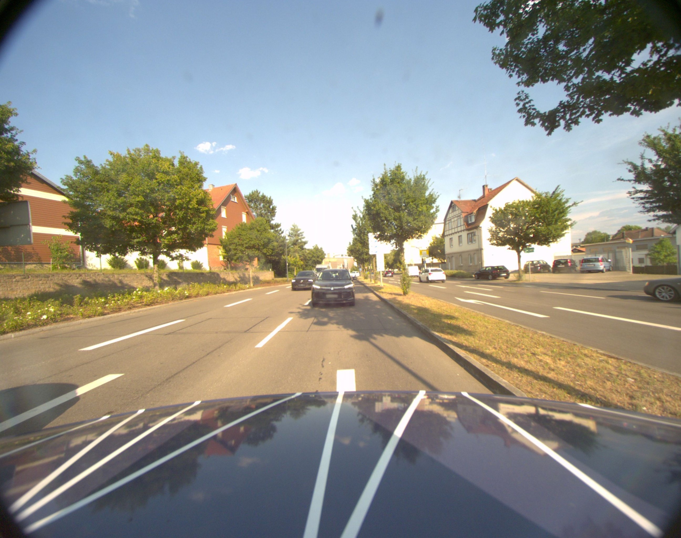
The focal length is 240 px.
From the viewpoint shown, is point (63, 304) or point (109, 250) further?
point (109, 250)

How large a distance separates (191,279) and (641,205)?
1295 inches

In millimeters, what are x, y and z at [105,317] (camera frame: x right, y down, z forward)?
(-8989, 1733, 9087)

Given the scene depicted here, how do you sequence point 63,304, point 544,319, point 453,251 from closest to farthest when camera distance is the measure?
point 544,319 → point 63,304 → point 453,251

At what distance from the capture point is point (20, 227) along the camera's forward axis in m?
7.64

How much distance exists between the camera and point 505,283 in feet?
67.0

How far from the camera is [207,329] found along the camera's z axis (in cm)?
720

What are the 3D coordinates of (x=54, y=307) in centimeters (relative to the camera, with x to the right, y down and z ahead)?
(-1067, 133, 889)

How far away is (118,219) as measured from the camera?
11.2 meters

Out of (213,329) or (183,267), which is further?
(183,267)

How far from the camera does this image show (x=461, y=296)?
12838mm

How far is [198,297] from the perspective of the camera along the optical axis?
1531 centimetres

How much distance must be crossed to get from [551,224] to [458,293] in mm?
10738

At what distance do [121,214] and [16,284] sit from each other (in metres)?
9.26

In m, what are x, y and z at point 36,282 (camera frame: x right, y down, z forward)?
(-18.44, 0.67, 14.46)

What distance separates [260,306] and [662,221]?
19081 mm

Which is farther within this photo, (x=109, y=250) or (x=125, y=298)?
(x=109, y=250)

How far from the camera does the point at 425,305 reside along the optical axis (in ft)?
31.4

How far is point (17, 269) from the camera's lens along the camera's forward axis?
15.0 m

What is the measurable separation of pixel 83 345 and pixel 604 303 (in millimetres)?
17106

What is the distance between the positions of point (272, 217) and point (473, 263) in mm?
33304

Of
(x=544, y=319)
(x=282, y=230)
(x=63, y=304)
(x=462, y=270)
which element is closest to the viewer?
(x=544, y=319)

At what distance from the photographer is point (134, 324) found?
8393 millimetres
